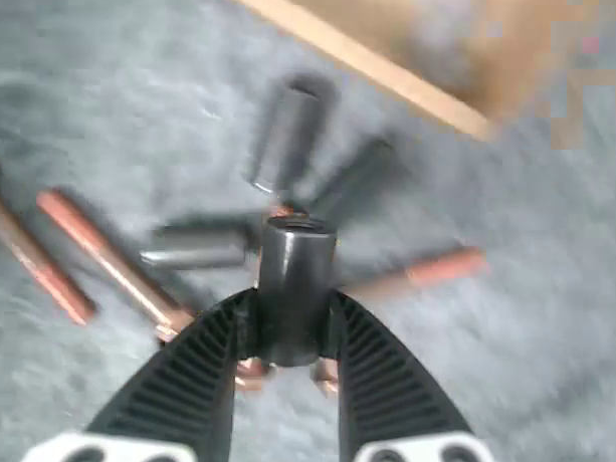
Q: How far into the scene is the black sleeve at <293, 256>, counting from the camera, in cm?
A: approximately 11 cm
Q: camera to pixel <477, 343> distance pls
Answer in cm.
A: approximately 18 cm
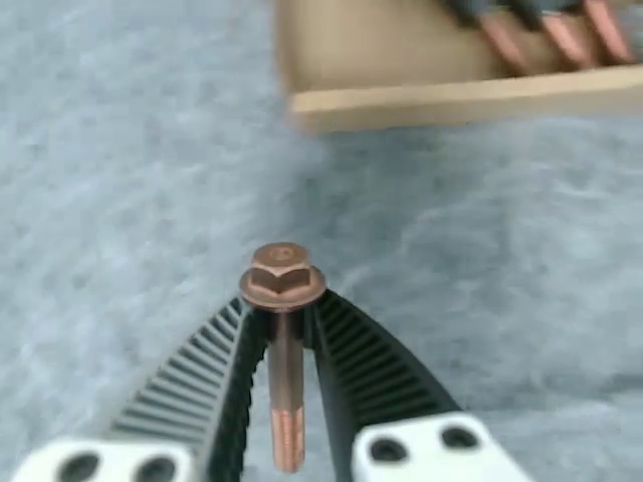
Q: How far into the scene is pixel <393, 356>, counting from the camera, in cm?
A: approximately 10 cm
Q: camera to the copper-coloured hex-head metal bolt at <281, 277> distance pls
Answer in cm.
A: approximately 11 cm
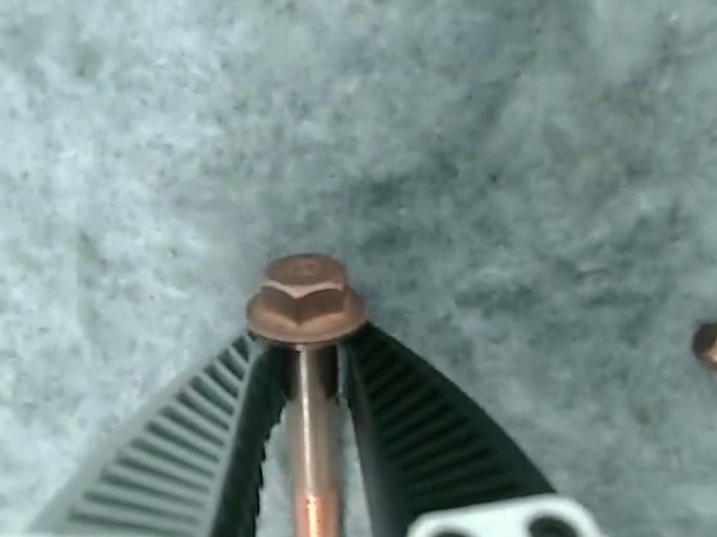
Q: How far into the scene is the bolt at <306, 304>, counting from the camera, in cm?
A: approximately 11 cm
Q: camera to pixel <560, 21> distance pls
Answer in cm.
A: approximately 12 cm
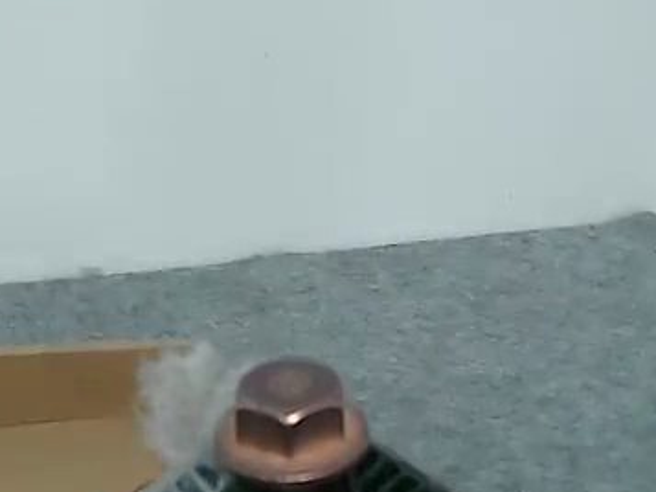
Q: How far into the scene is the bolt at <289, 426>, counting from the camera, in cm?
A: approximately 11 cm
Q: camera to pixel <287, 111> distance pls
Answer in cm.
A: approximately 52 cm
